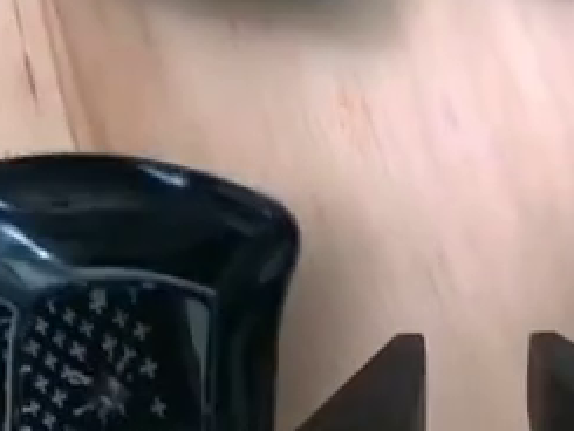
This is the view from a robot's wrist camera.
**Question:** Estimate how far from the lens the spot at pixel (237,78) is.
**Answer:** Roughly 14.8cm

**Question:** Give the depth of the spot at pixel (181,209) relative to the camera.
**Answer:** Roughly 11.7cm

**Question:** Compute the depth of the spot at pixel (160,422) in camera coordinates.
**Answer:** Roughly 11.6cm

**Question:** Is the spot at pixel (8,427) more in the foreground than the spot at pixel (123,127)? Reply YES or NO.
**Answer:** YES

